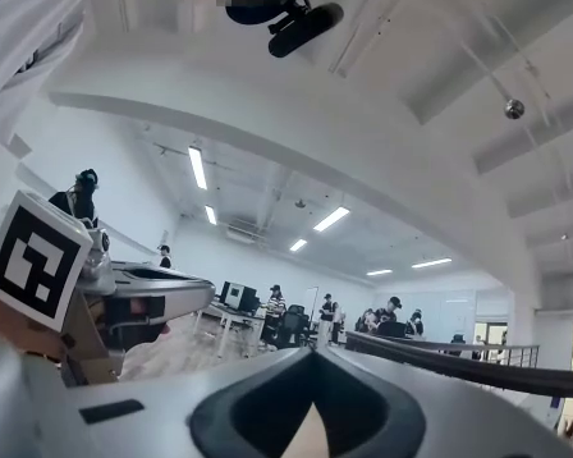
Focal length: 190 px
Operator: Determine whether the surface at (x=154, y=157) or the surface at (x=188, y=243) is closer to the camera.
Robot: The surface at (x=154, y=157) is closer to the camera.
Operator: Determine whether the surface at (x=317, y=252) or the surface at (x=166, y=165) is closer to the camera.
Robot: The surface at (x=166, y=165) is closer to the camera.
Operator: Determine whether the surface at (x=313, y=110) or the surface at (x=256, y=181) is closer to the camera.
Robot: The surface at (x=313, y=110) is closer to the camera.
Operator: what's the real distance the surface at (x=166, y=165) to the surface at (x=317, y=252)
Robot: approx 13.6 ft
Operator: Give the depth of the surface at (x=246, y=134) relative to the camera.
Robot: Close to 4.4 ft.
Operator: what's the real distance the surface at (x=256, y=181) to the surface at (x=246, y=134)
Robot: It's about 8.7 ft.
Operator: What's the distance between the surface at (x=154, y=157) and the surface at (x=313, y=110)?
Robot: It's about 11.3 ft.
